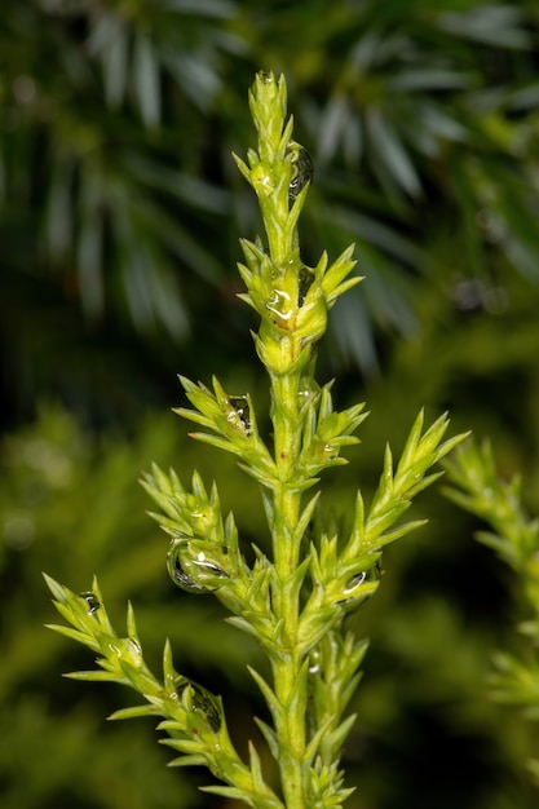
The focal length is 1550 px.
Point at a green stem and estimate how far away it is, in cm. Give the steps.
Pixel: (287, 591)
Endpoints: (283, 378), (291, 808)
Span in the image = sqrt((291 - 283)^2 + (808 - 378)^2) = 430 px
Physical span: about 2.5 cm
Distance = focal length * physical span / span in the image = 1550 * 2.5 / 430 = 9.0 cm
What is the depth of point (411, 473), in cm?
8.8
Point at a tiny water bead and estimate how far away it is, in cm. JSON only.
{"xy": [193, 566], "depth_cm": 9.0}
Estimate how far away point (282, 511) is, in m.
0.089
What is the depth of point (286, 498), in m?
0.088
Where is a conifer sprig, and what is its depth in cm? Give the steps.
Pixel: (296, 553)
Endpoints: (250, 801), (281, 78)
Span in the image = sqrt((281 - 250)^2 + (801 - 78)^2) = 724 px
Physical span: about 4.1 cm
Distance = focal length * physical span / span in the image = 1550 * 4.1 / 724 = 8.8 cm
